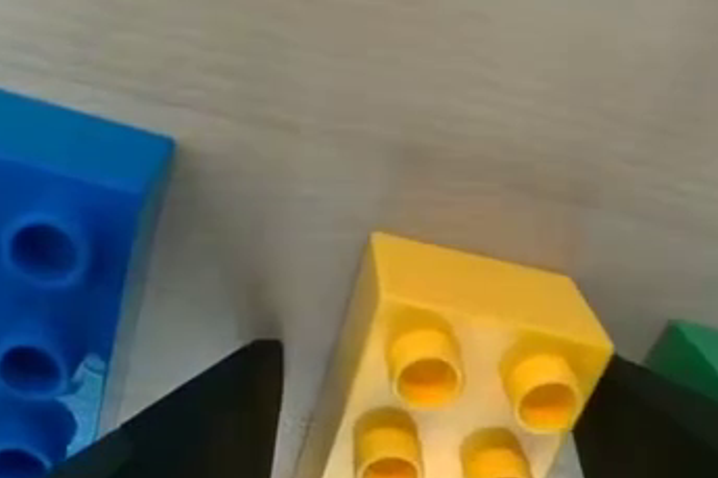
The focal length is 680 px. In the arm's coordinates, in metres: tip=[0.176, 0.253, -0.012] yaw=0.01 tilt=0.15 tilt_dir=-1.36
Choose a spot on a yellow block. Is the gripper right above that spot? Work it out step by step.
Yellow block: at (476, 349)
Spot straight below the gripper: (429, 360)
Gap right in the picture ≈ 0.002 m
Gap up in the picture ≈ 0.018 m
Picture right, in the arm's axes = (cos(yaw), sin(yaw)) = (cos(0.01), sin(0.01)) = (1.000, 0.010)
Picture up, in the arm's axes = (-sin(yaw), cos(yaw)) = (-0.010, 1.000)
Move = gap right × picture right + gap up × picture up = 0.002 × (1.000, 0.010) + 0.018 × (-0.010, 1.000) = (0.002, 0.018) m
Target = tip + move = (0.176, 0.253) + (0.002, 0.018) = (0.178, 0.271) m
Distance to move = √(0.002² + 0.018²) = 0.018 m
Lined up (within 0.02 m)? 0.018 < 0.02, so yes
